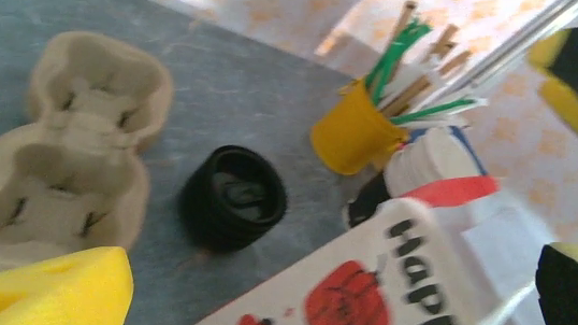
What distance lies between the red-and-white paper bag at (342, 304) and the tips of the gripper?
5.4 inches

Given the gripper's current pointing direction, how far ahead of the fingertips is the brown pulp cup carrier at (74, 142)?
7.7 inches

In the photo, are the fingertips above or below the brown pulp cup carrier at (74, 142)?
Below

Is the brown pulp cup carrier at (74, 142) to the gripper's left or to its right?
Left

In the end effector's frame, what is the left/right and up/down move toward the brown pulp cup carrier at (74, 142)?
7.5 inches left, 3.3 inches down

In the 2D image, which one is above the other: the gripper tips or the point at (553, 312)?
The gripper tips

